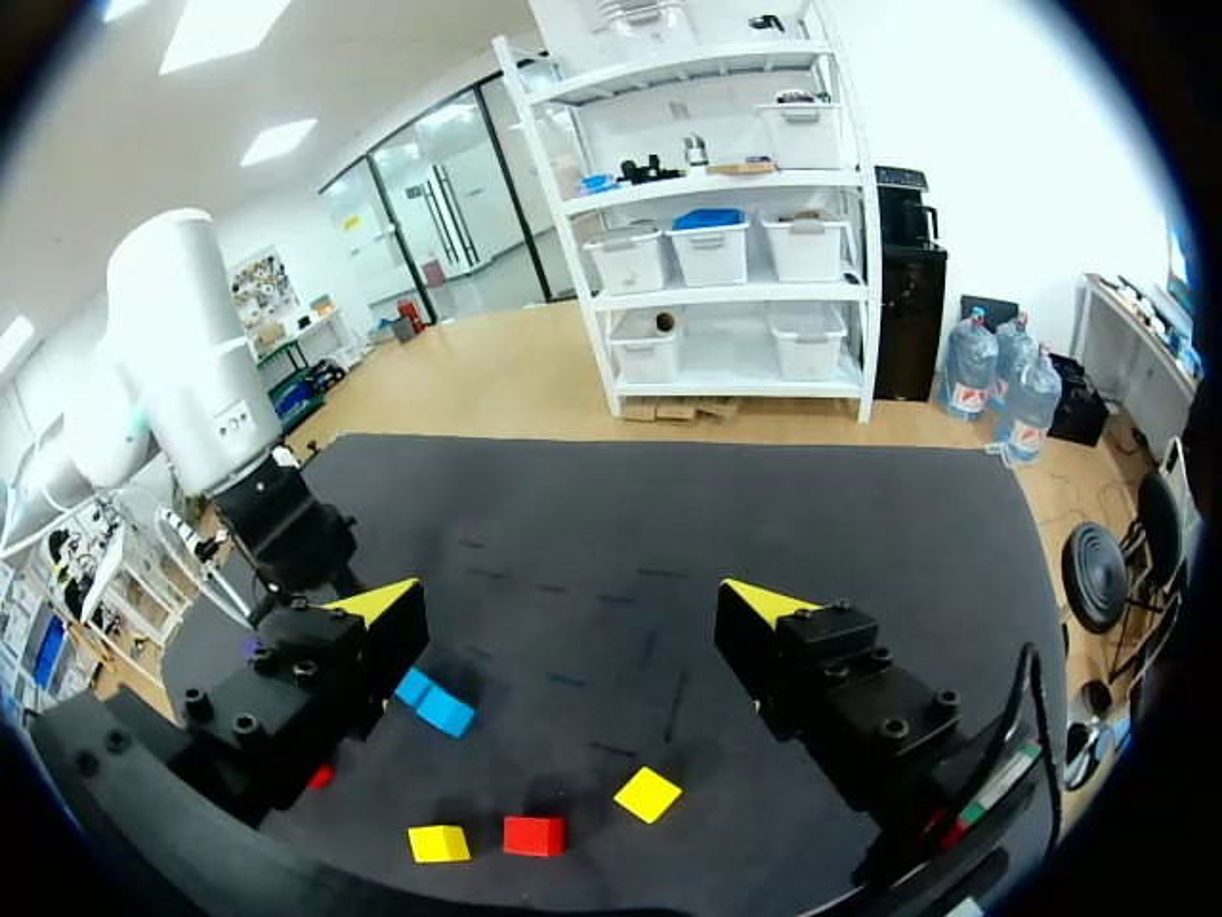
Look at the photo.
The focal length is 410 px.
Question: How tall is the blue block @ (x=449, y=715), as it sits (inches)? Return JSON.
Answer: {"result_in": 1.2}

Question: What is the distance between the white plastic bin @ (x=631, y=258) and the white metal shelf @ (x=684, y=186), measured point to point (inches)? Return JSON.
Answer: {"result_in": 13.4}

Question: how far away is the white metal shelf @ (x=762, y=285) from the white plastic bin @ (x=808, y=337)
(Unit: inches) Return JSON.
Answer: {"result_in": 10.6}

